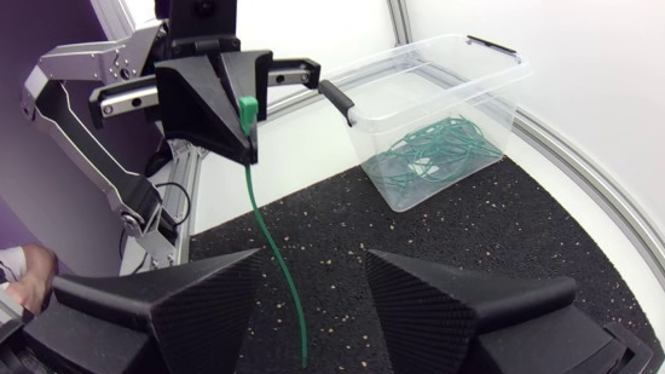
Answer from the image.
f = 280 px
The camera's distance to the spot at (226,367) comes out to 76 mm.
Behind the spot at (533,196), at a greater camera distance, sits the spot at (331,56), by 397 mm.
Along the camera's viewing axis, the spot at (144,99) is 134 mm out.
